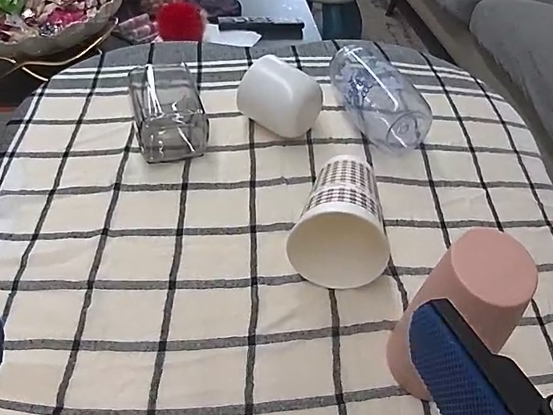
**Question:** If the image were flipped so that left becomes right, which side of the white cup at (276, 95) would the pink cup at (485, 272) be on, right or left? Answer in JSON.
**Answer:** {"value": "left"}

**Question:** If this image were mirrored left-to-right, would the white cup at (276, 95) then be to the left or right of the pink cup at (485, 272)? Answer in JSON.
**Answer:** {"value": "right"}

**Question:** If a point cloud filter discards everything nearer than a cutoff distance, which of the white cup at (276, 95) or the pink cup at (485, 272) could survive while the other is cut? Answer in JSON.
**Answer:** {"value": "the white cup"}

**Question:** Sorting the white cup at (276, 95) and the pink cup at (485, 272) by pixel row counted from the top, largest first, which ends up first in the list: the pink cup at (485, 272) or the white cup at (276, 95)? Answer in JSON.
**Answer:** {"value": "the pink cup"}

